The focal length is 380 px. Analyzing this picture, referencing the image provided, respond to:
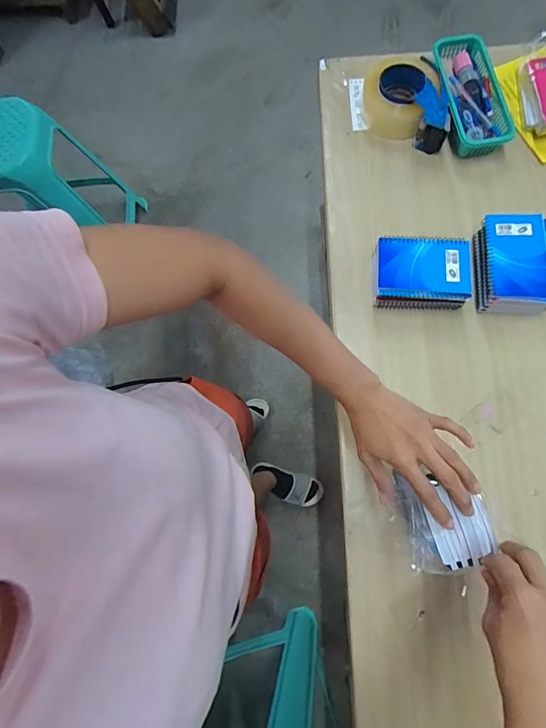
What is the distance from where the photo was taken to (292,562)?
1423 mm

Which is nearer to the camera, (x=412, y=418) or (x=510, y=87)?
(x=412, y=418)

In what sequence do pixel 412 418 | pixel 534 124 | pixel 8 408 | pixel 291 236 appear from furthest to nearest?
1. pixel 291 236
2. pixel 534 124
3. pixel 412 418
4. pixel 8 408

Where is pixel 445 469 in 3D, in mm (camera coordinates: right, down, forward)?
(174, 105, 380)

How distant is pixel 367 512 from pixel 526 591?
0.244 m

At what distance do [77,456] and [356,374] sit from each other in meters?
0.283

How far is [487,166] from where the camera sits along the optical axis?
618 millimetres

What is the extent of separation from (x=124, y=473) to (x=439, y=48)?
0.865 m

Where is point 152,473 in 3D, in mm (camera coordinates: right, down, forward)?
(-67, 60, 221)

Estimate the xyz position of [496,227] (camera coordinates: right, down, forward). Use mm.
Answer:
(335, -204, 531)

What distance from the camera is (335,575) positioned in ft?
4.604

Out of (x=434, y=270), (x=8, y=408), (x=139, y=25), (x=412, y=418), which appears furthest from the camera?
(x=139, y=25)

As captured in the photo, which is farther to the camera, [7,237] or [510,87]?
[510,87]

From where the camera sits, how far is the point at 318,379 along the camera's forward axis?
40.8cm

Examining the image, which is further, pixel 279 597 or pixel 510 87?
pixel 279 597

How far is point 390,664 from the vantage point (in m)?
0.520

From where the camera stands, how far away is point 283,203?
1.757m

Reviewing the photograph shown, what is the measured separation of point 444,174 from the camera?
0.621 m

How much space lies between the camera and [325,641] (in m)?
1.377

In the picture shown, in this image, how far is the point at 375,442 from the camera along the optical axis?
1.345ft

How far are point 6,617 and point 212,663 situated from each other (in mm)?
118

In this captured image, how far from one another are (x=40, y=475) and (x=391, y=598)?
49.5cm

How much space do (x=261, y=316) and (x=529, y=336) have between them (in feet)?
1.430
